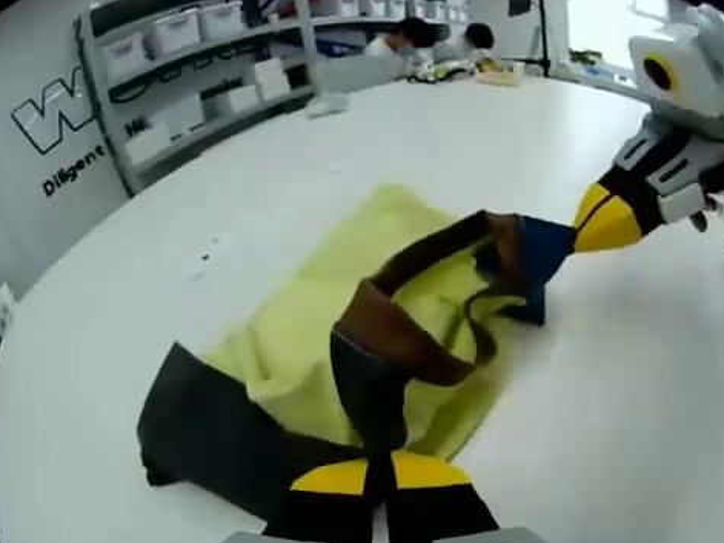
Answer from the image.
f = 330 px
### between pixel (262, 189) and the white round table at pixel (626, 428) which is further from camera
pixel (262, 189)

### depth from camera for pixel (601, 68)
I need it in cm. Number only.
225.6

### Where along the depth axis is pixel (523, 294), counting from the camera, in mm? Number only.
181

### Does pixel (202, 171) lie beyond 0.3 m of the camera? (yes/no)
yes

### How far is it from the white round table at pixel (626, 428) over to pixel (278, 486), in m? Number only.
0.204

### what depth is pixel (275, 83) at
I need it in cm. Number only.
203.2

